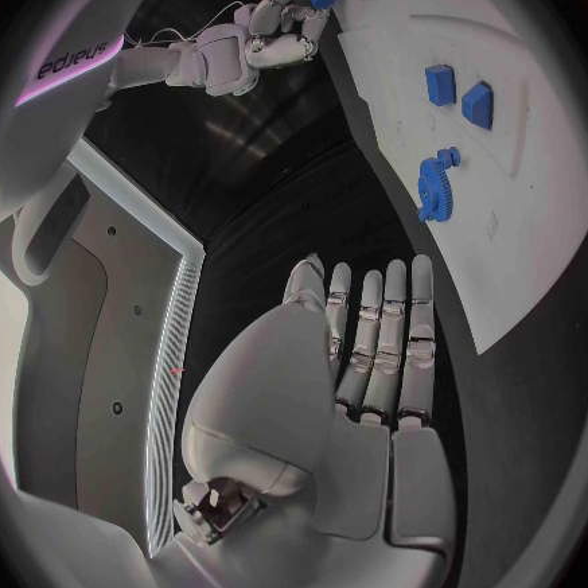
- 3D dist the surface at (234,238) to the gear seen at (435,182): 131.1cm
- closer to viewer the surface at (279,160) vs the gear seen at (435,182): the gear seen at (435,182)
- farther from viewpoint the surface at (135,338) vs the surface at (238,201): the surface at (238,201)
- the surface at (203,167) depth from viewpoint: 103.7cm
